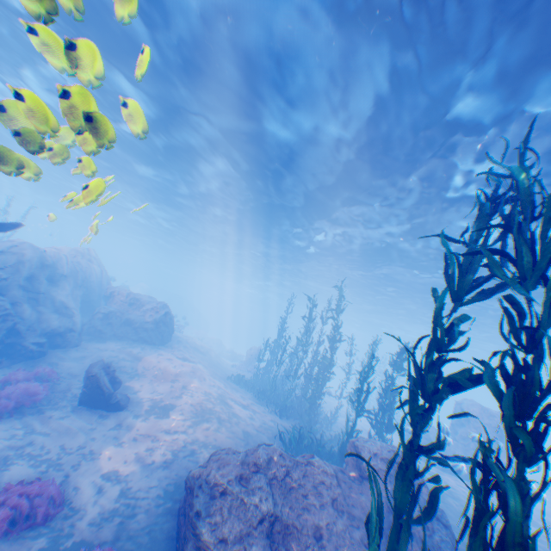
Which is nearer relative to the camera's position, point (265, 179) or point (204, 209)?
point (265, 179)

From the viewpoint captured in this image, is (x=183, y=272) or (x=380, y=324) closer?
(x=380, y=324)

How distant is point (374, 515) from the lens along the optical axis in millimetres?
3902

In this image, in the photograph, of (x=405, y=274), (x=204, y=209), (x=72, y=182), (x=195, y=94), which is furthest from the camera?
(x=72, y=182)

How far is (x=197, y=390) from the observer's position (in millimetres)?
12969

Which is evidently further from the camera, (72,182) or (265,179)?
(72,182)

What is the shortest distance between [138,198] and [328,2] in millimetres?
26340

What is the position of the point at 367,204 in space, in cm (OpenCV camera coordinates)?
(533, -413, 1602)

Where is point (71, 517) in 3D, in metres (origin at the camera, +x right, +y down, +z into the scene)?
(-4.91, 5.85, 6.64)

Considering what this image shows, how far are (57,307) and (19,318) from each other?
2.04 meters

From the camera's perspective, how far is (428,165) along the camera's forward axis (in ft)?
39.0

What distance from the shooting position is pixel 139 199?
94.7ft

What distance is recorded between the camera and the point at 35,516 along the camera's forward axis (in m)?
6.54

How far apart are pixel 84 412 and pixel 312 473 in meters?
8.64

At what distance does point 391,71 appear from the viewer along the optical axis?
29.2 feet

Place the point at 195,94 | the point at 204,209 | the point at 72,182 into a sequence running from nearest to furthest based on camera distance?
the point at 195,94
the point at 204,209
the point at 72,182

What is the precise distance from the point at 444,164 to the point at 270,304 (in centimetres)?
5874

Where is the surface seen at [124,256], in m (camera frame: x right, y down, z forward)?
(-34.23, -4.39, 62.41)

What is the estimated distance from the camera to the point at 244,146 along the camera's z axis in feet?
49.1

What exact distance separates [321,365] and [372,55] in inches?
546

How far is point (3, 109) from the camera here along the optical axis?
4.59 metres

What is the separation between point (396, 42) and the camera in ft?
26.6

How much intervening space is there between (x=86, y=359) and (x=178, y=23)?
14.9 m
